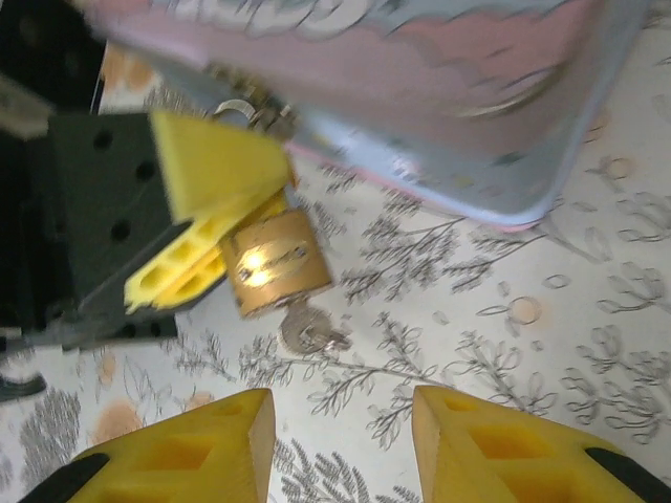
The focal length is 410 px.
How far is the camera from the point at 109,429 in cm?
21.1

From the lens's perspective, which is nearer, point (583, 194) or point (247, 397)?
point (247, 397)

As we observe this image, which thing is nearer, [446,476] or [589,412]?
[446,476]

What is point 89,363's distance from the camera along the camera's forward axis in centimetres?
23.0

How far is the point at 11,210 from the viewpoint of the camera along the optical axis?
0.383ft

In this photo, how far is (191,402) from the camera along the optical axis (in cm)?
19.1

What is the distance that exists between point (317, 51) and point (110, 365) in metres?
0.206

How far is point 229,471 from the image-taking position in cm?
6.1

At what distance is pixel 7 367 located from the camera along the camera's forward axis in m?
0.268

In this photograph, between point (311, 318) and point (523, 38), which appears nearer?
point (523, 38)

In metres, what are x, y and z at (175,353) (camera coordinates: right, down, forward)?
(-0.081, 0.051, 0.202)

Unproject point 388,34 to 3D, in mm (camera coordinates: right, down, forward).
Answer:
(10, -45, 84)

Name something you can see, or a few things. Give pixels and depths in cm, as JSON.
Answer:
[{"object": "key", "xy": [307, 330], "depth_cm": 17.1}, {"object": "padlock", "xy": [269, 262], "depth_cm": 11.9}]

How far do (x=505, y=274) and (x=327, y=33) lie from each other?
96 mm

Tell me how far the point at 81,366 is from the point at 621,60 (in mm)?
294

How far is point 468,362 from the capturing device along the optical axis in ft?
0.457

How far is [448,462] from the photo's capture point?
6.7 centimetres

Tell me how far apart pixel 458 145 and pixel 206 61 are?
8.0cm
